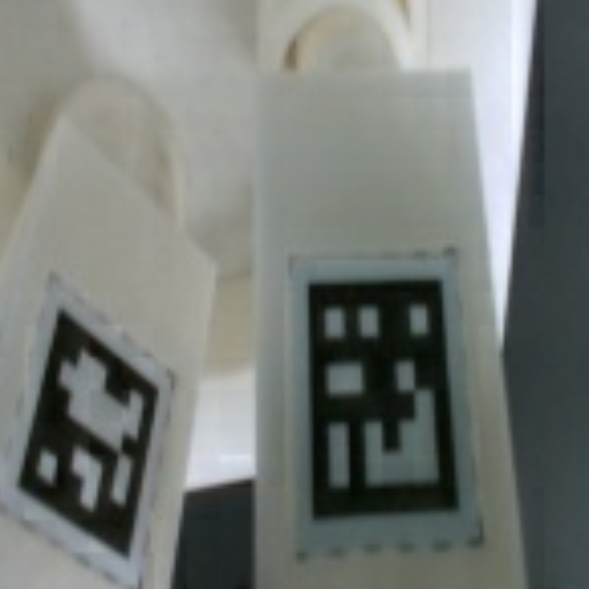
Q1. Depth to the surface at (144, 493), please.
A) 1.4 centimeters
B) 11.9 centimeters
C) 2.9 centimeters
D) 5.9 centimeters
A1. B) 11.9 centimeters

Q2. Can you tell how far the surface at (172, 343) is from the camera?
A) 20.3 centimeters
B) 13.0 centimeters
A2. B) 13.0 centimeters

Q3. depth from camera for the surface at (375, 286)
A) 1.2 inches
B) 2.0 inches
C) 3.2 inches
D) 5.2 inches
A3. C) 3.2 inches

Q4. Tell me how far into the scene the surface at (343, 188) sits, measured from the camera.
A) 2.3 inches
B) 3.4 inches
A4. B) 3.4 inches

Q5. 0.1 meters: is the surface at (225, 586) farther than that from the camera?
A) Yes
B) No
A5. A) Yes

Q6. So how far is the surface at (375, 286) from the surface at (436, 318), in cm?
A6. 0.8 centimeters

